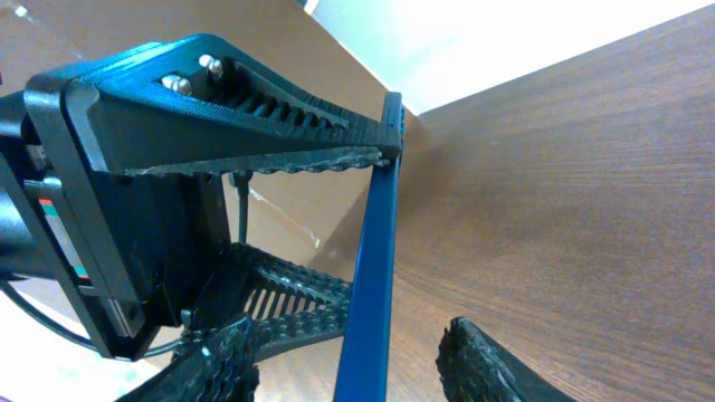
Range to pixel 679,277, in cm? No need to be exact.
25 cm

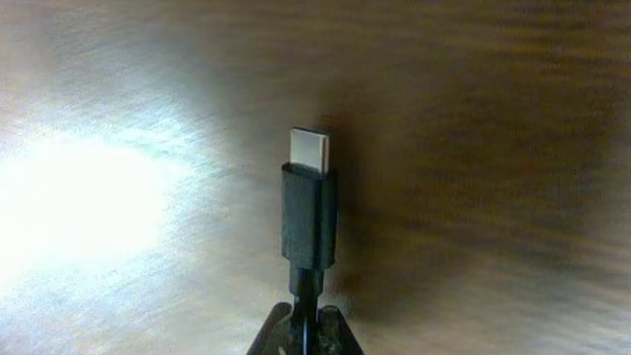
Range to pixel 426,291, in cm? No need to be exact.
9 cm

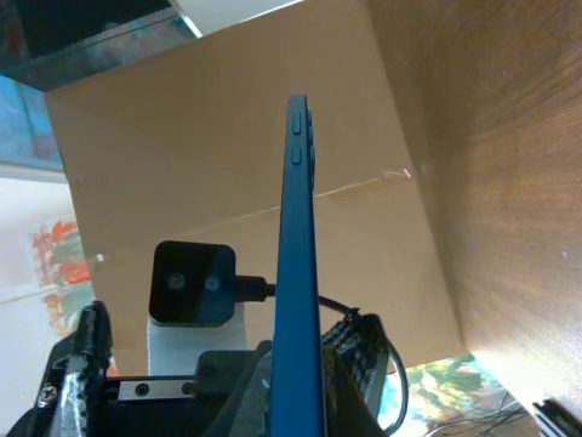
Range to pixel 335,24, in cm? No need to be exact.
82 cm

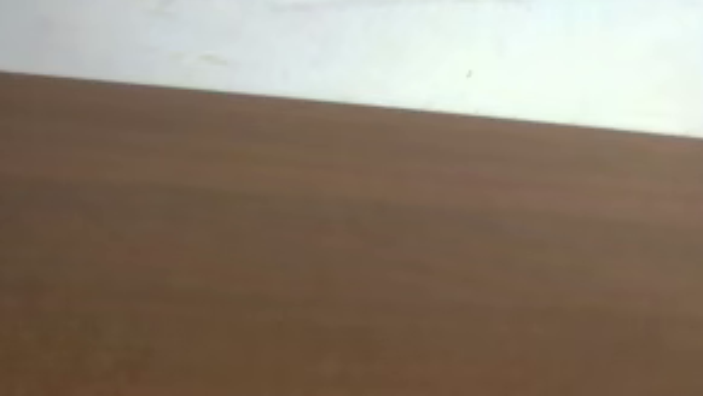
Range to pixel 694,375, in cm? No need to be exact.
37 cm

